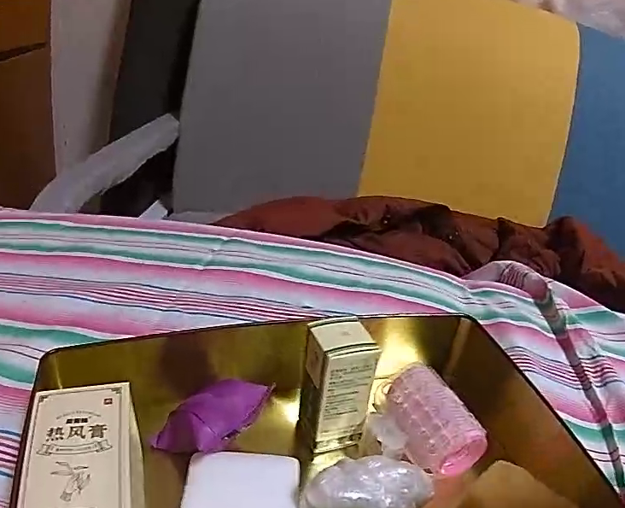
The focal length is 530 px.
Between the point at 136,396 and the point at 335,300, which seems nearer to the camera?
the point at 136,396

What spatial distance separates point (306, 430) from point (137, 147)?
728 mm

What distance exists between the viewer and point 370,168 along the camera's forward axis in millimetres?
1005

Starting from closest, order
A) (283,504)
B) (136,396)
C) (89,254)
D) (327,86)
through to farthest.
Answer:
(283,504) < (136,396) < (89,254) < (327,86)

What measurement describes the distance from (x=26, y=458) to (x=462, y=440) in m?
0.220

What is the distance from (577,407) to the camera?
0.350 metres

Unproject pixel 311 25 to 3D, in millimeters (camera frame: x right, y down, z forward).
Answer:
(-2, -459, 973)

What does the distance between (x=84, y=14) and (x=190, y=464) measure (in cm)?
136.7

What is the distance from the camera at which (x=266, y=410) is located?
12.02 inches

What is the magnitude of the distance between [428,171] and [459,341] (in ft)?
2.284

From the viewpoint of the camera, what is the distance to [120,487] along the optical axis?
0.188m

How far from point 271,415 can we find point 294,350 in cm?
4.2

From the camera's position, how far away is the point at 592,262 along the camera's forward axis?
738 millimetres

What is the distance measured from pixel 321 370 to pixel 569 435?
138mm

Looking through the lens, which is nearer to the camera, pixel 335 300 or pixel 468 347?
pixel 468 347

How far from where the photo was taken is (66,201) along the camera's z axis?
66.5 cm

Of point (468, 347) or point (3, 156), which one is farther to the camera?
point (3, 156)

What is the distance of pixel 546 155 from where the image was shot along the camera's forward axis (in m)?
0.952

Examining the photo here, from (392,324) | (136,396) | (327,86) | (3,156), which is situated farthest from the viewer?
(3,156)

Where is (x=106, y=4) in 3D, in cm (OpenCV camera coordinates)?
(-52.3, -69.8, 121.8)

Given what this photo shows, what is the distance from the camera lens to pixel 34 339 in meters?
0.354

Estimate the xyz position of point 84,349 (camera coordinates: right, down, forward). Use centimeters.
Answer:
(-12.9, 4.9, 27.4)

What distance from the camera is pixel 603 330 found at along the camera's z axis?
466mm
